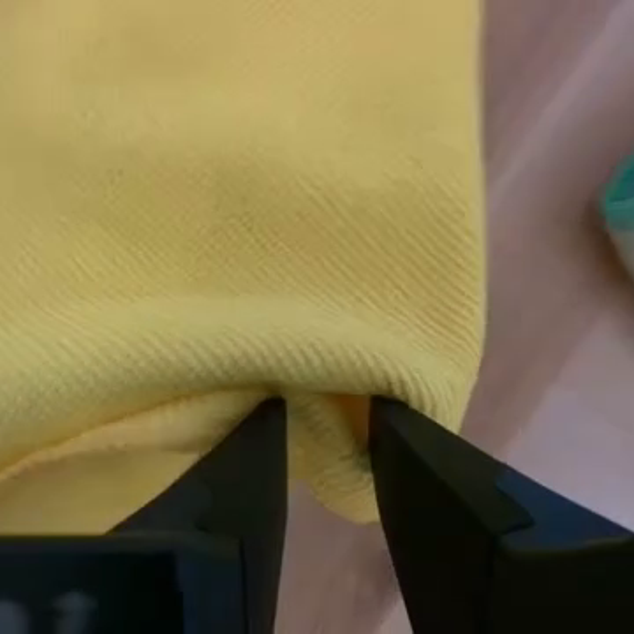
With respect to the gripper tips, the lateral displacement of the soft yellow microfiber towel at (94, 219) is 47 millimeters left.
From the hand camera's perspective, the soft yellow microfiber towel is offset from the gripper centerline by 36 millimeters up.
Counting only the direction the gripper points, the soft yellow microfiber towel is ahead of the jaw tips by 20 millimeters.
